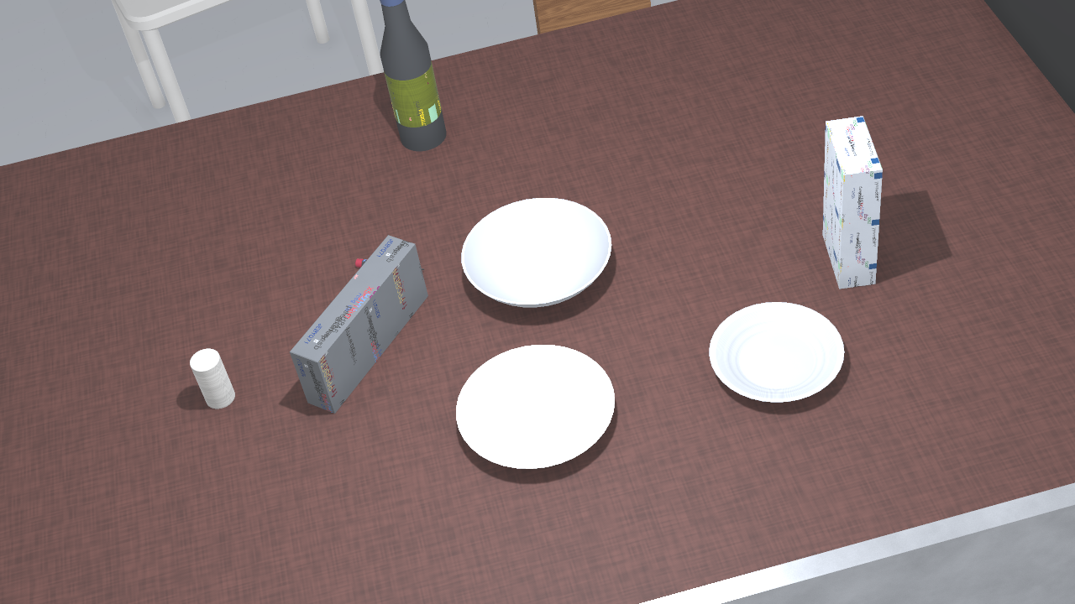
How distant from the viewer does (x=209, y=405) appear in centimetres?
166.3

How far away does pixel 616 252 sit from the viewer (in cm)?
175.5

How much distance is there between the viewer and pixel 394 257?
5.478 feet

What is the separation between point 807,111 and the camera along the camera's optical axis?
1.886 meters

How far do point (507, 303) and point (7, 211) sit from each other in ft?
2.339

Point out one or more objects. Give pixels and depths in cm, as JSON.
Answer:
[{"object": "bowl", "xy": [536, 252], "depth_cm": 176.7}, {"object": "plate", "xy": [535, 406], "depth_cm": 160.6}]

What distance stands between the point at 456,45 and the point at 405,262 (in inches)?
63.79

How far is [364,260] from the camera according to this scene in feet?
5.846

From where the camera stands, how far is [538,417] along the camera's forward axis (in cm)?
159.5

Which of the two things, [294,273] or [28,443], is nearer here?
[28,443]

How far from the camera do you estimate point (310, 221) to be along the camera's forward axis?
1856mm

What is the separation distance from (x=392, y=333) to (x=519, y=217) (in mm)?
213

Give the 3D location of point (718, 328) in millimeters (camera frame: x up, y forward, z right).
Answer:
(-29, 1630, 196)

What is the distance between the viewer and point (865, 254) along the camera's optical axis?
163.7 centimetres

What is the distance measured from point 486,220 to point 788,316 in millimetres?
373

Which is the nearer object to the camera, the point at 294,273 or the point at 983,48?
the point at 294,273

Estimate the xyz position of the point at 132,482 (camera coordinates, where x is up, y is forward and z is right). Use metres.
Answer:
(-0.193, 1.605, -0.432)

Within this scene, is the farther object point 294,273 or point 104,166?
point 104,166
